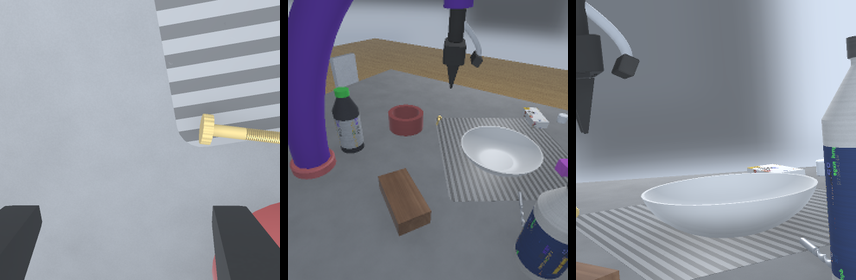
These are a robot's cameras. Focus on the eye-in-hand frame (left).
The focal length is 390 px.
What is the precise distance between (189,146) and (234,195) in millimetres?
39

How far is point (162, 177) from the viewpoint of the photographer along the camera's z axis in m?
0.205

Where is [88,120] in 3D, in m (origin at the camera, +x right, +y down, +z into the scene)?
(-0.025, -0.010, 0.193)

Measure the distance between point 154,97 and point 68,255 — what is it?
0.112 m

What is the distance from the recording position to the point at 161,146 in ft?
0.646

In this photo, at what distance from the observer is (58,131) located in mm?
197

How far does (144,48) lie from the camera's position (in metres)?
0.175

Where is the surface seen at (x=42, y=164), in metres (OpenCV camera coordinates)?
(-0.050, 0.013, 0.206)

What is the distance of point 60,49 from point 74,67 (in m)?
0.010

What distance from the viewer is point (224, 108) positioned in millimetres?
185

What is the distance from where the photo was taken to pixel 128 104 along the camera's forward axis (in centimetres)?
18.8

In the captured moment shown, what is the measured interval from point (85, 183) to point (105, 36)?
79 mm

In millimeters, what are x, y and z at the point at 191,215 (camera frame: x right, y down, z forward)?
(28, 42, 215)

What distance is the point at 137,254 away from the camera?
0.230m

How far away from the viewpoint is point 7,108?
193 mm

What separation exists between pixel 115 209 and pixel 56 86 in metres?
0.074

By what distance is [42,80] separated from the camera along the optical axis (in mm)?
185
